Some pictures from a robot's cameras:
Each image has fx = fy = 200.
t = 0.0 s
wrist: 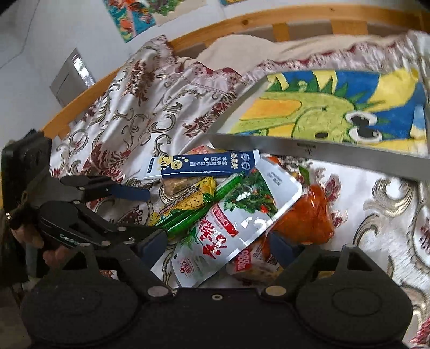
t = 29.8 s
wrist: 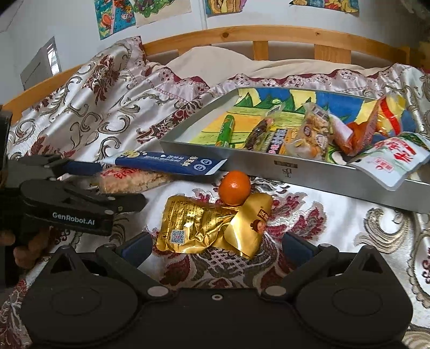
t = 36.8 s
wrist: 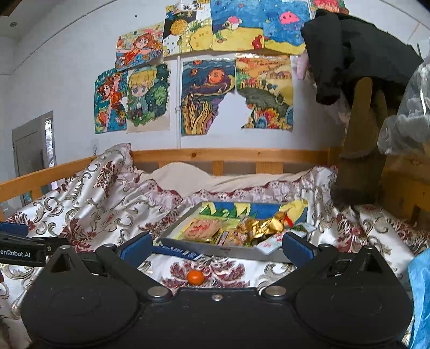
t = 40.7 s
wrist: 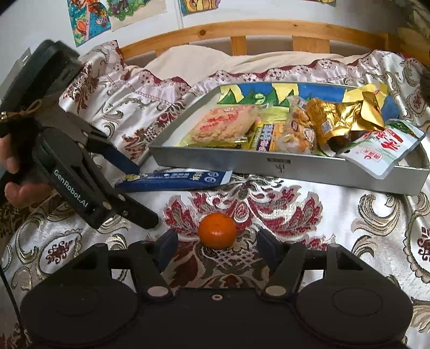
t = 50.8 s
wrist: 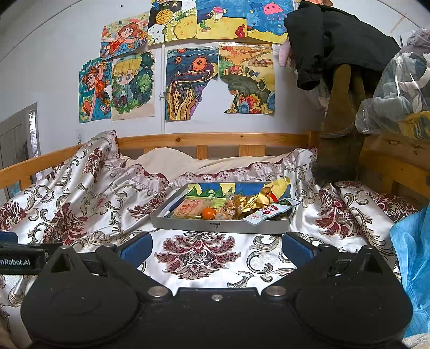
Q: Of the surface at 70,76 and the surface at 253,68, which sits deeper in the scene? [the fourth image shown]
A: My answer is the surface at 253,68.
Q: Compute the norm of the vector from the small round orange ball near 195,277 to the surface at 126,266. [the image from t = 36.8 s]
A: ~33.4 centimetres
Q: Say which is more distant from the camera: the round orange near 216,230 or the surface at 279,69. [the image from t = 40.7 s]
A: The surface at 279,69.
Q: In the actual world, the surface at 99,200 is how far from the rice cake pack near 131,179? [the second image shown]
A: That's roughly 7.4 centimetres.
